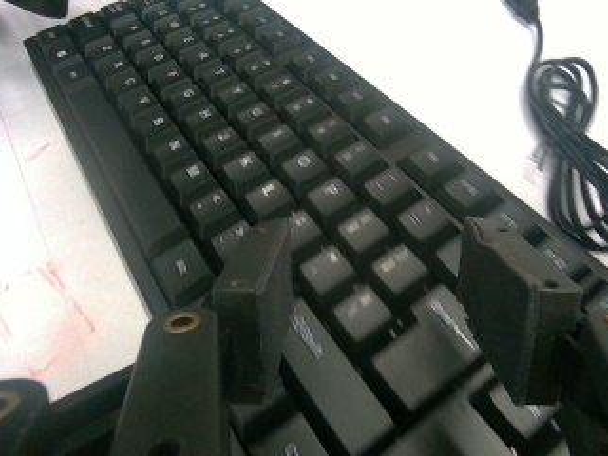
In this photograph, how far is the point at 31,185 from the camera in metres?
0.201

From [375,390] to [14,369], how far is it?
12.3 centimetres

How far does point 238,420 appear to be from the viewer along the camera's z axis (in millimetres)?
112

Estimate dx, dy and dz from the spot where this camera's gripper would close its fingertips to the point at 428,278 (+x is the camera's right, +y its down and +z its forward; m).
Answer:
(0.021, 0.008, 0.018)

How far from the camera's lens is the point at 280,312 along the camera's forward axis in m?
0.087

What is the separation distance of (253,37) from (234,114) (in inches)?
2.56

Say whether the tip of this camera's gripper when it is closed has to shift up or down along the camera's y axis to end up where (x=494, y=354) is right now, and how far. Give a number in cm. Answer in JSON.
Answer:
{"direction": "down", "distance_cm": 1.8}

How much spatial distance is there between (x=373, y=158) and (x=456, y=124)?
0.066m

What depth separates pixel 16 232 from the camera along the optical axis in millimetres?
185

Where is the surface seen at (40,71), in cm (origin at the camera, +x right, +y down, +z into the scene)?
(-14.0, -8.4, 23.1)

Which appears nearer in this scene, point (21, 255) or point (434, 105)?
point (21, 255)

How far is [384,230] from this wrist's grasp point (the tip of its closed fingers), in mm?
29

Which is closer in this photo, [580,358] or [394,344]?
[580,358]

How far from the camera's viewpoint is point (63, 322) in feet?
0.516

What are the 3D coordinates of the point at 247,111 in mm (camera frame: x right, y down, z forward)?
(-24, -51, 183)

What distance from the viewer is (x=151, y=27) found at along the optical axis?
0.788 feet

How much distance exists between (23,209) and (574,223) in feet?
0.758

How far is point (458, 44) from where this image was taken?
0.764 ft

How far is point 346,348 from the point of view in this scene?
123mm

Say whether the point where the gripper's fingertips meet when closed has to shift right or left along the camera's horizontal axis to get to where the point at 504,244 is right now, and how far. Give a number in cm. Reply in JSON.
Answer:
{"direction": "right", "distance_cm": 2.3}

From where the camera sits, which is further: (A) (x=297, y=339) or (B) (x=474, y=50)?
(B) (x=474, y=50)

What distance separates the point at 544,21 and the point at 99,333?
0.287 meters

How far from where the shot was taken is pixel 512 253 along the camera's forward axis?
78mm

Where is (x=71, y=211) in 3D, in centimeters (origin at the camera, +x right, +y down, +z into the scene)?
(-10.1, -0.7, 18.8)

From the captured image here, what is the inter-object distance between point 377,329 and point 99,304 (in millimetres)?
105

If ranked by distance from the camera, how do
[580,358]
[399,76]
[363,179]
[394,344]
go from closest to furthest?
[580,358] → [394,344] → [363,179] → [399,76]

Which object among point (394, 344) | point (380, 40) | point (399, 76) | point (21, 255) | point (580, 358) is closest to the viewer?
point (580, 358)
